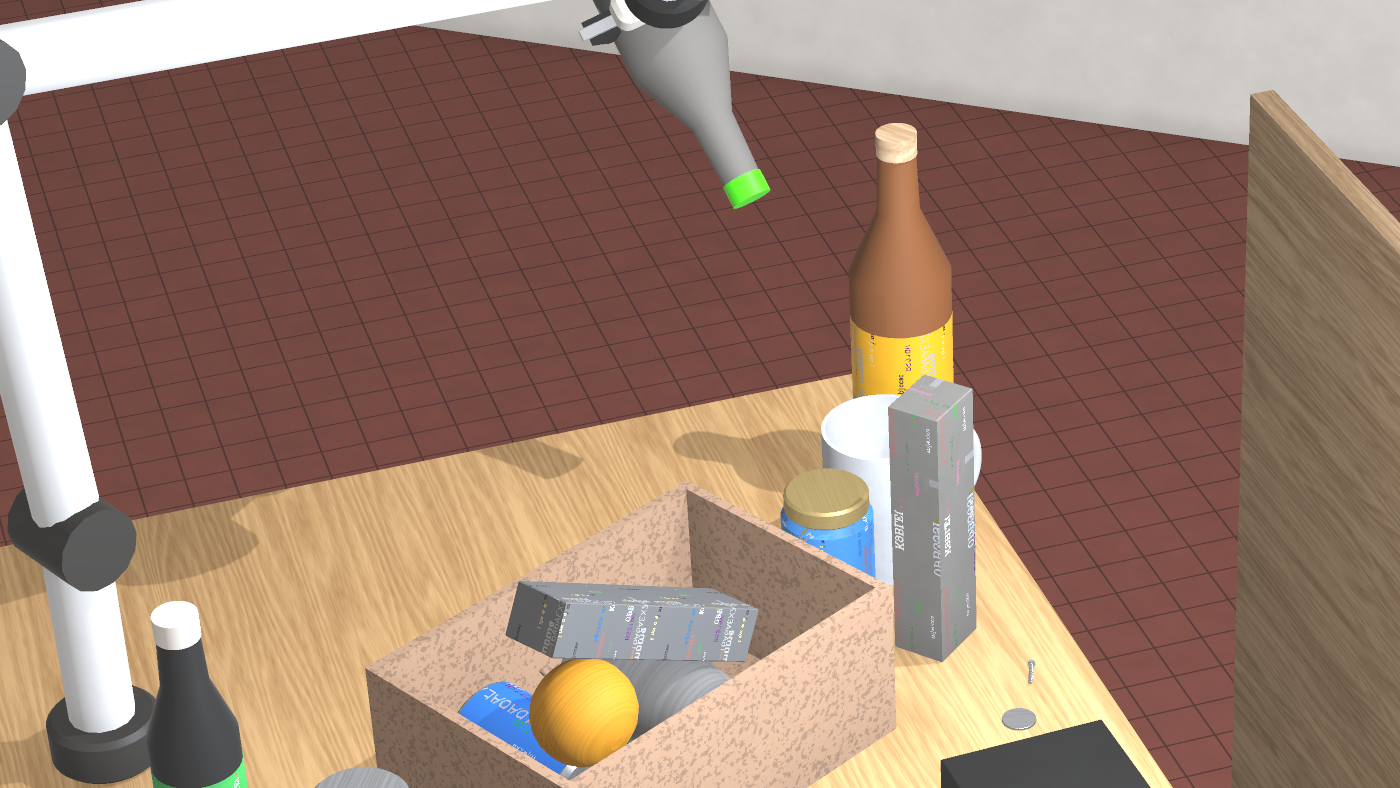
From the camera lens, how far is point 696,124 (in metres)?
2.78

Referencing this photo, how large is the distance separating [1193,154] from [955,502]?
233.2 cm

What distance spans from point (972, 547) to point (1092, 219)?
2.13 metres

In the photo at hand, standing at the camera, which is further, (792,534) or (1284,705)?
(1284,705)

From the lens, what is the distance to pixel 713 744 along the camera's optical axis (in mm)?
2520

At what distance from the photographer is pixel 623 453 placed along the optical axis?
298.0cm

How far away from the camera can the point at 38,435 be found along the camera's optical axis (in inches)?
98.98

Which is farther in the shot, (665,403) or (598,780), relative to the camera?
(665,403)

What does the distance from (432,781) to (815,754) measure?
0.26 meters

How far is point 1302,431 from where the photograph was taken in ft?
10.13

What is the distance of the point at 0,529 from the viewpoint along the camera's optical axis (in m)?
4.33

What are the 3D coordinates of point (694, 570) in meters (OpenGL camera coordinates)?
(-0.004, -0.127, -2.750)

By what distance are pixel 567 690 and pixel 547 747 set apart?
0.04 meters

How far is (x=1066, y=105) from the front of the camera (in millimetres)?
5018

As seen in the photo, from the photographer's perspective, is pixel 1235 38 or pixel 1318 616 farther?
pixel 1235 38

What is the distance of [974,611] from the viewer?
2.75m

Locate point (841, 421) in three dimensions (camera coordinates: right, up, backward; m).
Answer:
(0.104, -0.020, -2.824)
